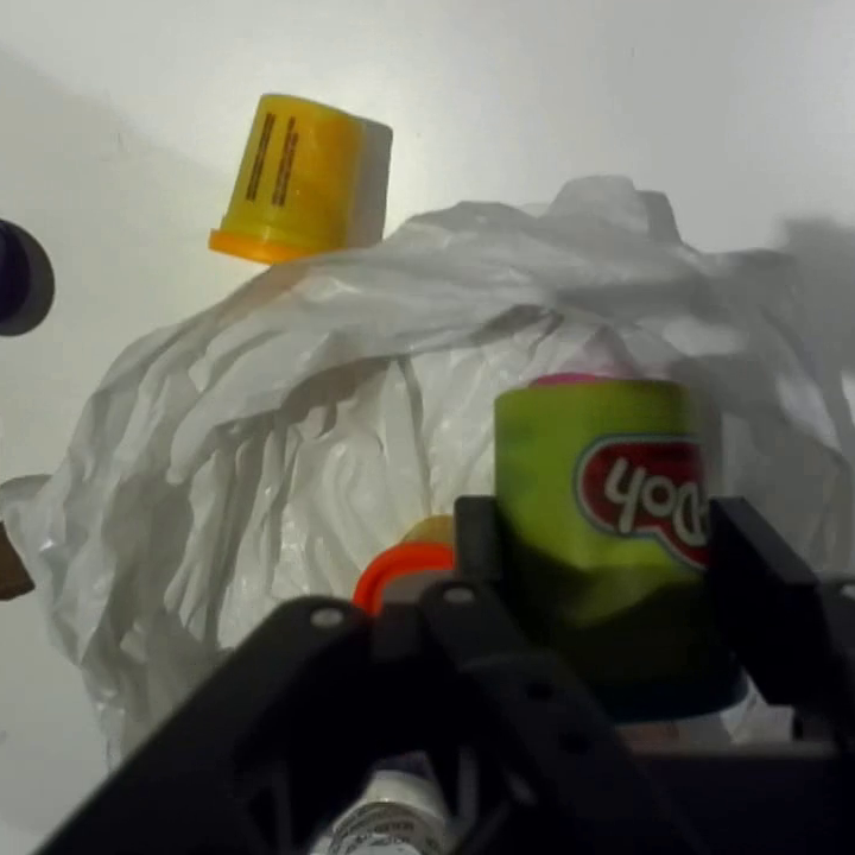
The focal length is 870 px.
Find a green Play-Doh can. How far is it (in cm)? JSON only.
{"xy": [593, 458], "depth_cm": 15.3}
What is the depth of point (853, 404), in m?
0.320
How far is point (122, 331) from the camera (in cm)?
35.2
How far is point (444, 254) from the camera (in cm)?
24.0
